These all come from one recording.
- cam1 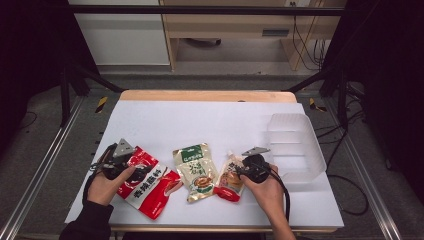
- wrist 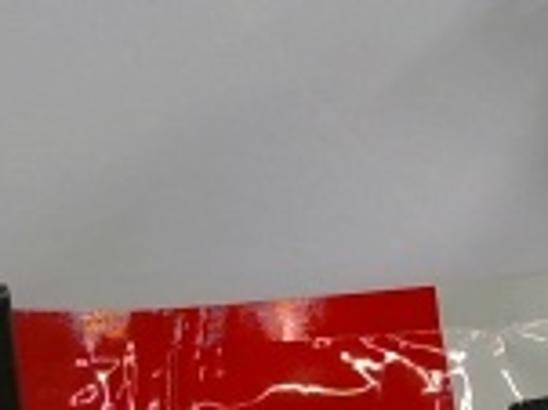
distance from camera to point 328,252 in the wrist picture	184 mm.
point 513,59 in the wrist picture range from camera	212 mm.
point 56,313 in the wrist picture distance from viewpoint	166 mm.
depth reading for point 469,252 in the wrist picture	180 mm.
